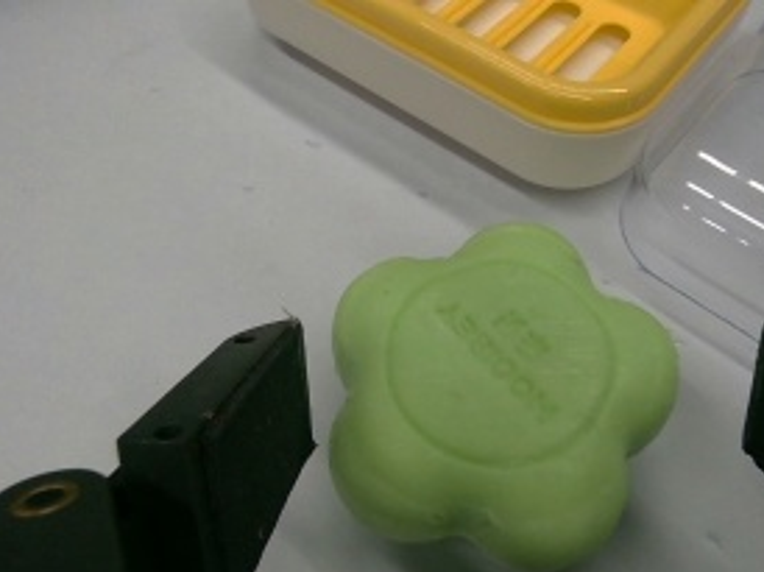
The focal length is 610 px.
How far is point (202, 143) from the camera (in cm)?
16.9
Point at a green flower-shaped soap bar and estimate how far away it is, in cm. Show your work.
Location: (500, 389)
Edge pixels: (335, 356), (662, 425)
Apparent size = √((662 - 335)² + (425 - 356)²) = 334 px
True size ≈ 5.8 cm
Depth = focal length · true size / apparent size = 610 · 5.8 / 334 = 10.6 cm
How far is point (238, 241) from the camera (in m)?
0.154
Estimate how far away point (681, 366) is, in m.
0.141
